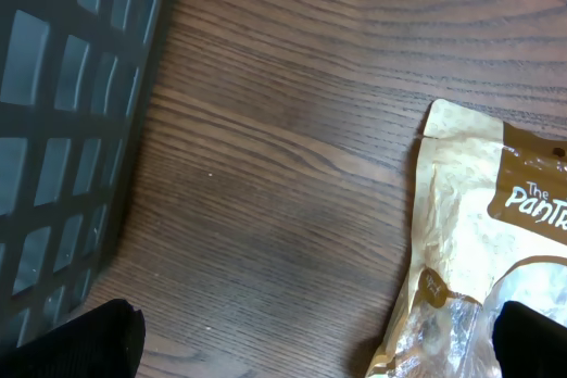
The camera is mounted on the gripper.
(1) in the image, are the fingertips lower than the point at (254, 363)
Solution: No.
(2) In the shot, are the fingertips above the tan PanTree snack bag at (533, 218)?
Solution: No.
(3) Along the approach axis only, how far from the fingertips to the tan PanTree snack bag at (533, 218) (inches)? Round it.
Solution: Roughly 4 in ahead of the tips.
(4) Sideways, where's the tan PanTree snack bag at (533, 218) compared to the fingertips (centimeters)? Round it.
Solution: That's 13 cm to the right.
